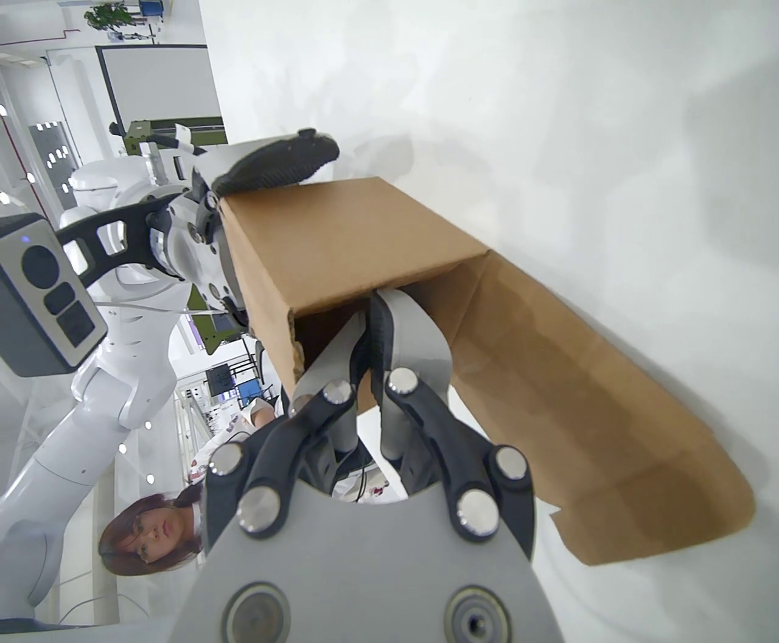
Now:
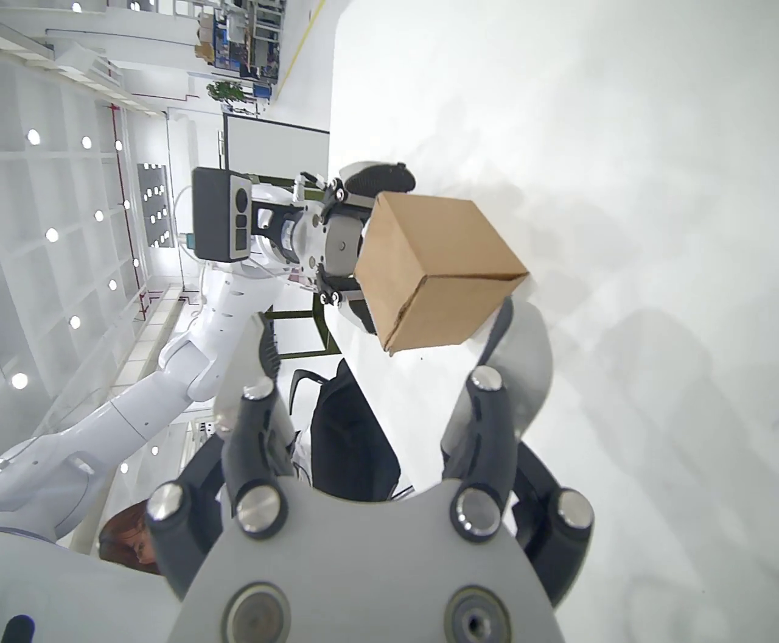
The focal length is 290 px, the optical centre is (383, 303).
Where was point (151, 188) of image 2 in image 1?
[52, 152]
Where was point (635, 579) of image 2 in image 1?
out of view
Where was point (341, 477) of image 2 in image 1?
hidden
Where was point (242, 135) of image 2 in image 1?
[125, 69]
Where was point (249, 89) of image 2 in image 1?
[136, 7]
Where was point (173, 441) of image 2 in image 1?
[163, 415]
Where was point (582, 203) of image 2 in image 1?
[609, 182]
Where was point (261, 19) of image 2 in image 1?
out of view
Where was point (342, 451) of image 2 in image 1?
hidden
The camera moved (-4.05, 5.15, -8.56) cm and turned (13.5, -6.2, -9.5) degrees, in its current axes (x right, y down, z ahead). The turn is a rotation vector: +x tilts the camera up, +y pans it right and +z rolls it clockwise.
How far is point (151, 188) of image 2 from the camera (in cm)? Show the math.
In image 1: (52, 152)
Lens distortion: too large to triangulate
Depth by eye ≈ 510.1 cm
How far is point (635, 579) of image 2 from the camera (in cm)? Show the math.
In image 1: out of view, so can't triangulate
Depth by eye ≈ 13.1 cm
